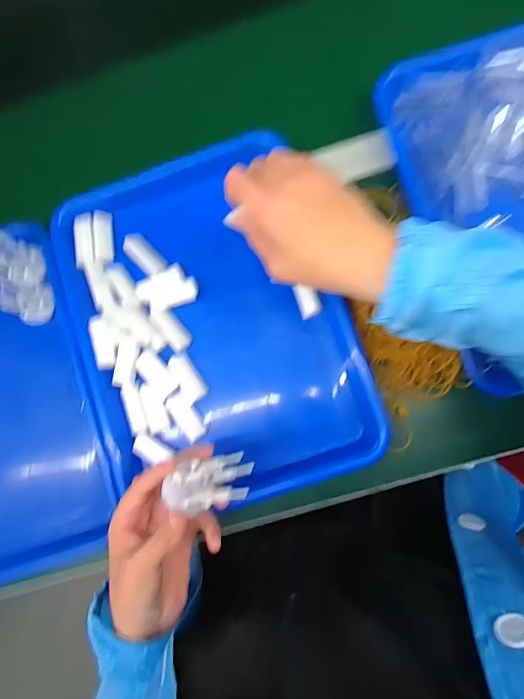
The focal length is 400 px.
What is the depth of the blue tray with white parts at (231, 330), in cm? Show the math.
Edges: (155, 168), (267, 499)
True size ≈ 33.9 cm
Size in the image = √((267 - 155)² + (499 - 168)²) = 349 px
Depth = focal length · true size / size in the image = 400 · 33.9 / 349 = 38.9 cm
